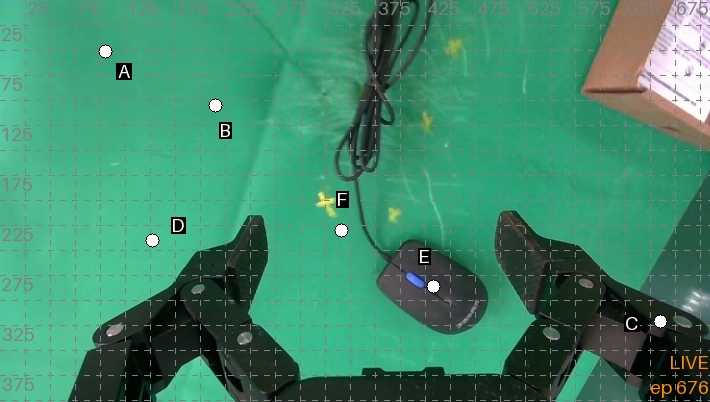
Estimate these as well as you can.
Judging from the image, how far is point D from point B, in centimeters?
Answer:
Point D and point B sit about 10.1 cm from each other.
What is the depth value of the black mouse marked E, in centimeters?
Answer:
In camera coordinates, the black mouse marked E has a depth of 30.1 cm.
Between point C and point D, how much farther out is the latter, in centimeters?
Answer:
Seen from the camera, point D lies further off than point C by about 16.0 cm.
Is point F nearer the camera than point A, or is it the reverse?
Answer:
Of point A and point F, the one nearer the lens is point A.
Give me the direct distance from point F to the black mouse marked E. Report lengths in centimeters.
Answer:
The real-world distance between point F and the black mouse marked E is approximately 9.0 cm.
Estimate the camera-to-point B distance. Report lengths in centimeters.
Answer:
Point B has a depth from the camera of 23.7 cm.
